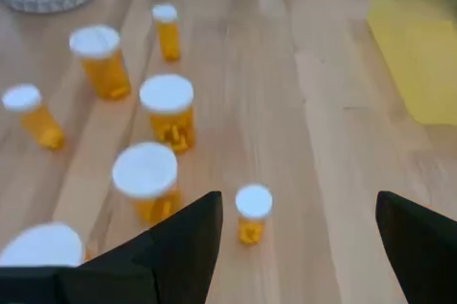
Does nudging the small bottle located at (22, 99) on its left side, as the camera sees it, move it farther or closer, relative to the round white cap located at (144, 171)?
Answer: Closer
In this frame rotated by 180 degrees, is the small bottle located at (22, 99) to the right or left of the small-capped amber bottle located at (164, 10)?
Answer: Right
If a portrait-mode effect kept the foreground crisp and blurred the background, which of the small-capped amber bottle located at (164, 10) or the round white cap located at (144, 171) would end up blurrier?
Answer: The small-capped amber bottle
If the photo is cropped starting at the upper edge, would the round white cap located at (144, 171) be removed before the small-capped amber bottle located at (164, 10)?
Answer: No
